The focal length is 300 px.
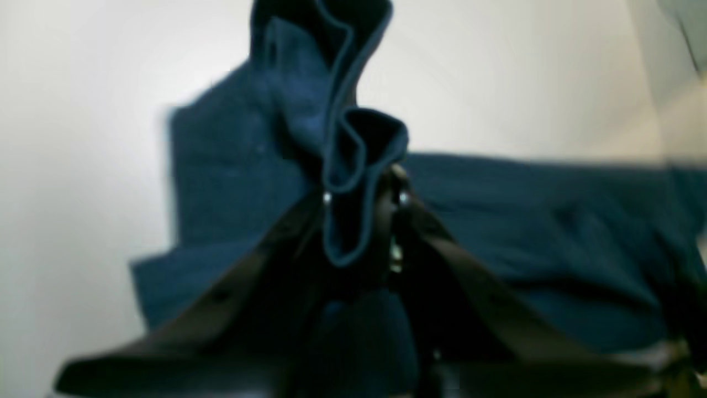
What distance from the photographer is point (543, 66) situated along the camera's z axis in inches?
11.58

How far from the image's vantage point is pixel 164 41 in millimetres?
208

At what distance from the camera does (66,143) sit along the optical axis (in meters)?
0.181

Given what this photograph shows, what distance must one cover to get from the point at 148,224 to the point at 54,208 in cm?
5.2

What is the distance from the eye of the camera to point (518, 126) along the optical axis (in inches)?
10.65

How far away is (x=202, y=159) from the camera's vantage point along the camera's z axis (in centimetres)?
18.3

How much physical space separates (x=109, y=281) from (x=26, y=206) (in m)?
0.065

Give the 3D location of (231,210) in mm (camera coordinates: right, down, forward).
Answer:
(-76, 5, 179)

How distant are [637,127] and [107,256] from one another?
1.548ft

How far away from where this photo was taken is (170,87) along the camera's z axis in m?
0.202

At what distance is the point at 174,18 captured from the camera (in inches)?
8.37

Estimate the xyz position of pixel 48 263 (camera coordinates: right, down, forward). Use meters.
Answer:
(-0.177, 0.035, 0.167)

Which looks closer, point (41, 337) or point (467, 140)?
point (41, 337)

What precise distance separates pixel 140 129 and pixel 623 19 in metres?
0.501

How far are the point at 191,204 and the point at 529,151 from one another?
0.894 feet

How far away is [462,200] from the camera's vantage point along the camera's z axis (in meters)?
0.222

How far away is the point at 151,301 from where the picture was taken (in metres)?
0.166

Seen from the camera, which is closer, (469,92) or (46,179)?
(46,179)

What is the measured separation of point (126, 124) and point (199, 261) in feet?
0.346

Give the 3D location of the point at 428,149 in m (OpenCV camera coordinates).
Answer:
(0.055, -0.042, 0.238)
